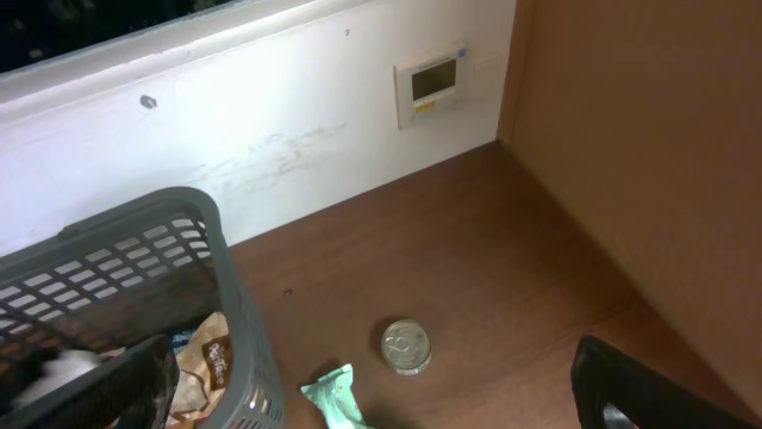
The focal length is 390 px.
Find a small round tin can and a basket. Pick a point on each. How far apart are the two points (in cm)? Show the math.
Small round tin can: at (406, 344), depth: about 57.7 cm
Basket: at (125, 280), depth: about 52.6 cm
Gap in the image plane: about 40.3 cm
Depth gap = 57.7 - 52.6 = 5.1 cm
Distance = sqrt(gap in the image plane^2 + depth gap^2) = sqrt(40.3^2 + 5.1^2) = 40.6 cm
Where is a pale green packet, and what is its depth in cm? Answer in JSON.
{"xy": [329, 393], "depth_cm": 53.0}
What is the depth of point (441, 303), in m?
0.641
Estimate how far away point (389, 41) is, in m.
0.568
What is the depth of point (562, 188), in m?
0.717
